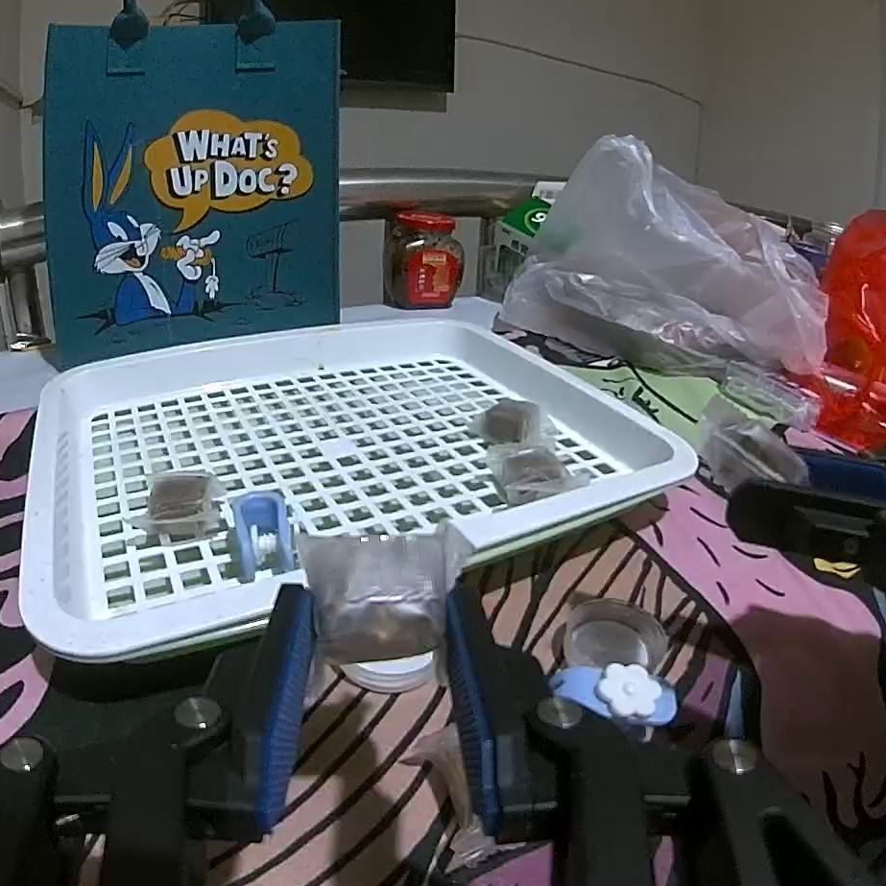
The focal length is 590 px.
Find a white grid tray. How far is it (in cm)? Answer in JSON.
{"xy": [50, 529], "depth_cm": 20.9}
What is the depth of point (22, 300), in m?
0.50
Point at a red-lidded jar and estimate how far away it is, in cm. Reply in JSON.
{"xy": [424, 260], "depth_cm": 60.0}
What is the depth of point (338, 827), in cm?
14.8
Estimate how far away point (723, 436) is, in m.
0.15
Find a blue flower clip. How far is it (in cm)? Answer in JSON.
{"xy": [626, 692], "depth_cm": 16.5}
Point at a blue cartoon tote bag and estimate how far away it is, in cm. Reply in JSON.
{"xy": [194, 183], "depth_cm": 44.7}
